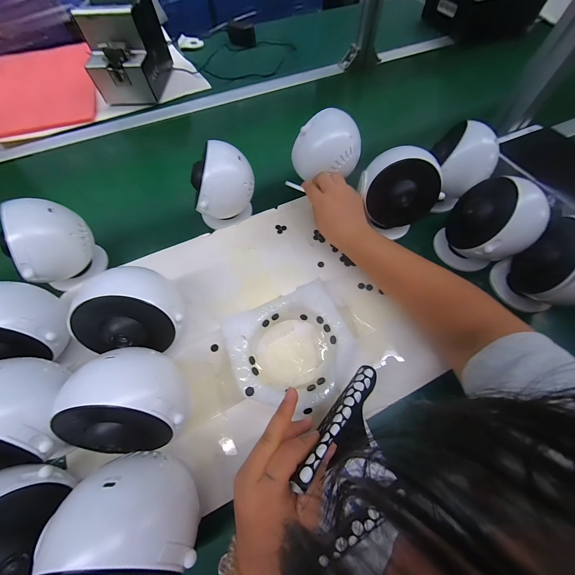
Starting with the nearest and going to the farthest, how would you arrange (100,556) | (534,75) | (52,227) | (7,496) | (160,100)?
(100,556) → (7,496) → (52,227) → (534,75) → (160,100)

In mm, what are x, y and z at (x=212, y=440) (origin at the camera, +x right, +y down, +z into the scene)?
(-86, 175, 293)

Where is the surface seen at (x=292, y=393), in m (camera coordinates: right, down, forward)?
(0.004, 0.091, 0.221)

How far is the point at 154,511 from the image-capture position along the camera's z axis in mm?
198

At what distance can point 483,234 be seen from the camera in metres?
0.328

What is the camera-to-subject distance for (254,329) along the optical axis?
318 millimetres

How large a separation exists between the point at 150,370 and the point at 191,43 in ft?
3.179

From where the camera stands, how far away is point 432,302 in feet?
1.044

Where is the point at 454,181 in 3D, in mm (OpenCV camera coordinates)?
(259, -165, 396)

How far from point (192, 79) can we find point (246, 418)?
801 mm

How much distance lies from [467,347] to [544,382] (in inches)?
3.14

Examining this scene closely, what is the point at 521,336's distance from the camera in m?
0.234

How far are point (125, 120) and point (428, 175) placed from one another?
658 millimetres

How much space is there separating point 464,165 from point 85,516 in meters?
0.563

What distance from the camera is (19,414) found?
0.224m

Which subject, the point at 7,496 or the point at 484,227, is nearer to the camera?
the point at 7,496

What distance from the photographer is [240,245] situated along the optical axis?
419 millimetres

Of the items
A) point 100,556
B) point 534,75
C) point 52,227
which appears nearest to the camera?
point 100,556

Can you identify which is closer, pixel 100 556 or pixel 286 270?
pixel 100 556

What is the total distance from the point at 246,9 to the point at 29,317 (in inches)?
44.67

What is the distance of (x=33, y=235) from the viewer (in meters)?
0.309

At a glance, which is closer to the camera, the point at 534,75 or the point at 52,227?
the point at 52,227

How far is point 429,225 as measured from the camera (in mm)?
451
